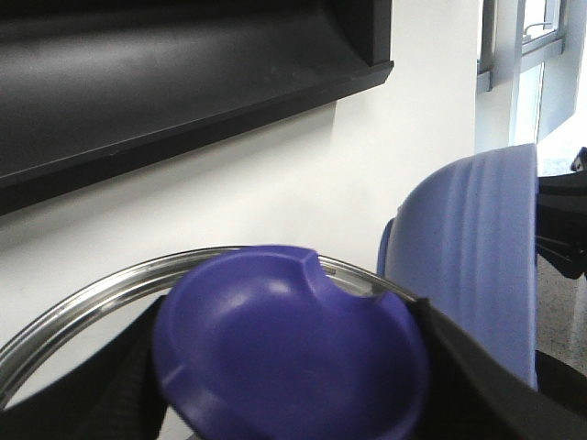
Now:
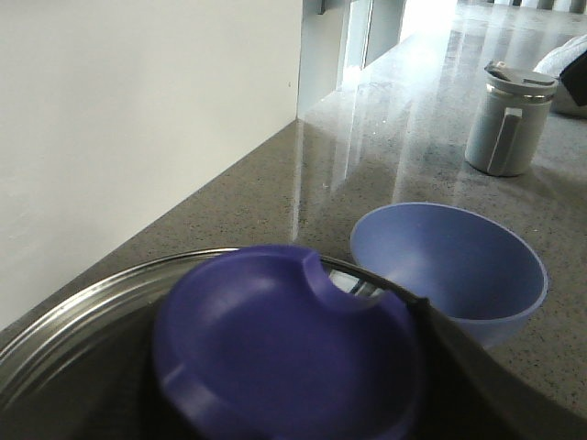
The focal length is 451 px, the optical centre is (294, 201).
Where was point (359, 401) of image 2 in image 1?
on the gripper
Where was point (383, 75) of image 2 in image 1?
[559, 151]
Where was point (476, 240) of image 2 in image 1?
out of view
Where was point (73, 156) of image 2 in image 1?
[325, 246]
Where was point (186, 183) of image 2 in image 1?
hidden
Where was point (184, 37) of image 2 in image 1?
[388, 159]
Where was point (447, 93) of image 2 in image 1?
out of view
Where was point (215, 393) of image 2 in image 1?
on the gripper
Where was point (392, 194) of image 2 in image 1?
hidden
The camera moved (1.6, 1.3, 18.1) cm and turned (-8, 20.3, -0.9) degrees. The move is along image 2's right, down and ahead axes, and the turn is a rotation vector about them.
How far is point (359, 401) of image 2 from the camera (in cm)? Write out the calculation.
Same point in image 1: it moves with the camera, so can't triangulate
Depth ~ 8.8 cm
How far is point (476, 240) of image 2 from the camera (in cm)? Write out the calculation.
Same point in image 1: out of view, so can't triangulate
Depth ~ 41.7 cm
